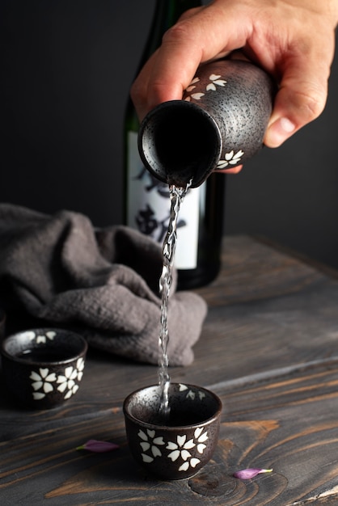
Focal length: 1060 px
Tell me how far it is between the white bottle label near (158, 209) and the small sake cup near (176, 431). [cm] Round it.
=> 34
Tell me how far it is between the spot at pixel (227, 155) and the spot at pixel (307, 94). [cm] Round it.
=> 9
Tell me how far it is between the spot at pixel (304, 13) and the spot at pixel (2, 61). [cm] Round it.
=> 43
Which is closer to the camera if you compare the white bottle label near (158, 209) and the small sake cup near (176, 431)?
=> small sake cup
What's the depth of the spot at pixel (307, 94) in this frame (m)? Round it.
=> 0.64
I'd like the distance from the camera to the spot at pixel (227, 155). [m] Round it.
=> 0.58
